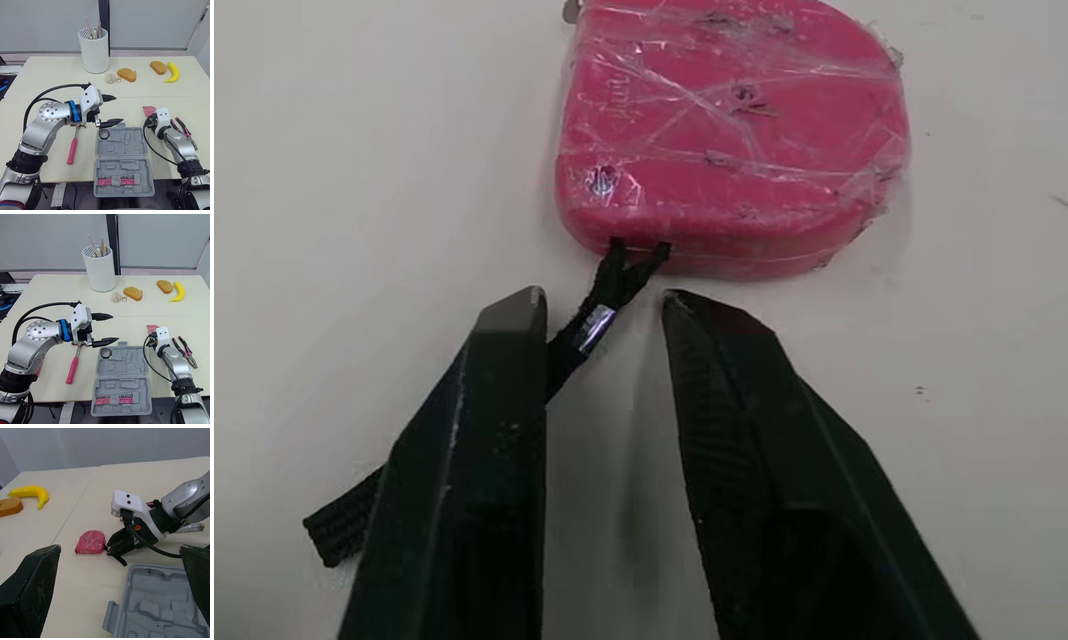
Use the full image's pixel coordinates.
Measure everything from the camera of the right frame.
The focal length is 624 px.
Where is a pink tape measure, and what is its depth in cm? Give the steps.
Pixel: (734, 120)
Endpoints: (563, 115), (909, 144)
Size in the image = √((909 - 563)² + (144 - 115)²) = 347 px
Physical size ≈ 5.7 cm
Depth = focal length · physical size / size in the image = 624 · 5.7 / 347 = 10.3 cm
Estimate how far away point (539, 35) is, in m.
0.136
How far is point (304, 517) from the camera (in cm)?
8.7
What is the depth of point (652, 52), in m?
0.108
